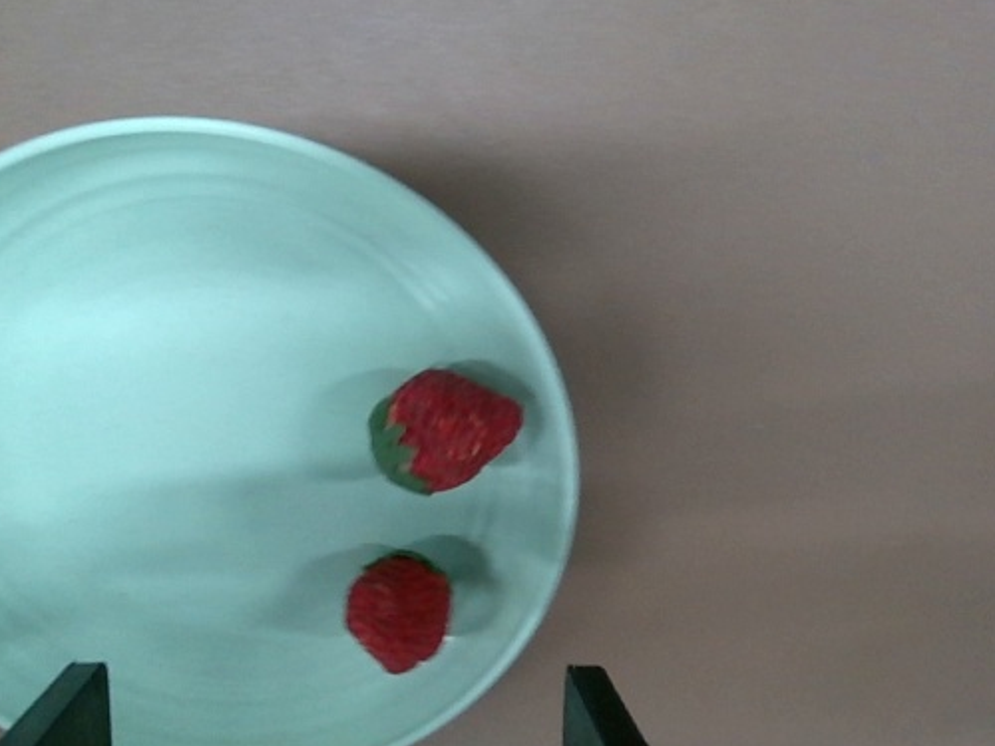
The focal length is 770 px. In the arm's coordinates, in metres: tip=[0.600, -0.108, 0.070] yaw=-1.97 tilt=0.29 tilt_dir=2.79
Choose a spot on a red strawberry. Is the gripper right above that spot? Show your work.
Red strawberry: pixel (402, 595)
Where the gripper would land: (349, 509)
Gap right in the image ≈ 0.015 m
Gap up in the image ≈ -0.018 m
Image right, in the arm's axes = (cos(yaw), sin(yaw)) = (cos(-1.97), sin(-1.97)) = (-0.389, -0.921)
Image up, in the arm's axes = (-sin(yaw), cos(yaw)) = (0.921, -0.389)
Move = gap right × image right + gap up × image up = 0.015 × (-0.389, -0.921) + (-0.018) × (0.921, -0.389) = (-0.022, -0.007) m
Target = tip + move = (0.600, -0.108) + (-0.022, -0.007) = (0.578, -0.115) m
Distance to move = √((-0.022)² + (-0.007)²) = 0.023 m
Lined up (within 0.02 m)? 0.023 ≥ 0.02, so no
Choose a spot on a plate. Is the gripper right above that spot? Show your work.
Plate: pixel (110, 363)
Where the gripper would land: (349, 509)
Gap right in the image ≈ -0.065 m
Gap up in the image ≈ 0.048 m
Image right, in the arm's axes = (cos(yaw), sin(yaw)) = (cos(-1.97), sin(-1.97)) = (-0.389, -0.921)
Image up, in the arm's axes = (-sin(yaw), cos(yaw)) = (0.921, -0.389)
Move = gap right × image right + gap up × image up = -0.065 × (-0.389, -0.921) + 0.048 × (0.921, -0.389) = (0.069, 0.041) m
Target = tip + move = (0.600, -0.108) + (0.069, 0.041) = (0.669, -0.067) m
Distance to move = √(0.069² + 0.041²) = 0.080 m
Lined up (within 0.02 m)? 0.080 ≥ 0.02, so no
